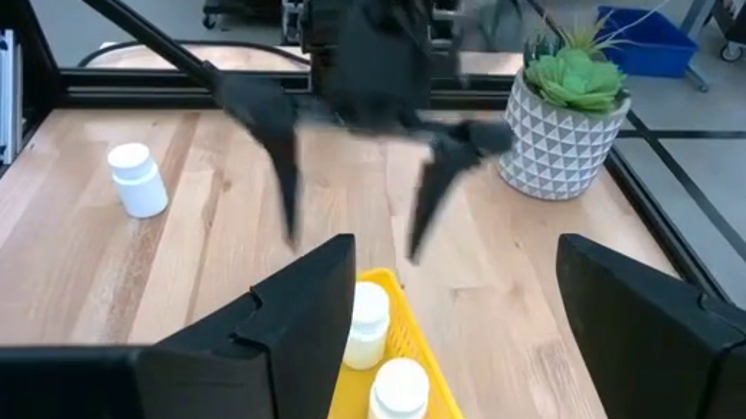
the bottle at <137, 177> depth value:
447 millimetres
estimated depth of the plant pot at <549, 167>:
523 millimetres
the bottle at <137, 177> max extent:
76 millimetres
